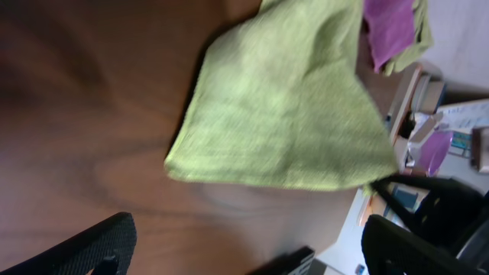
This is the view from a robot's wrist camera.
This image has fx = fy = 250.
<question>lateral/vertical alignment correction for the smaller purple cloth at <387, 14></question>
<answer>To line the gripper up with the smaller purple cloth at <387, 14>, it should move 23.0 cm to the right and 7.7 cm up.</answer>
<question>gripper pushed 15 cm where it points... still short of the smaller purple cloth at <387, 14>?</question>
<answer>Yes</answer>
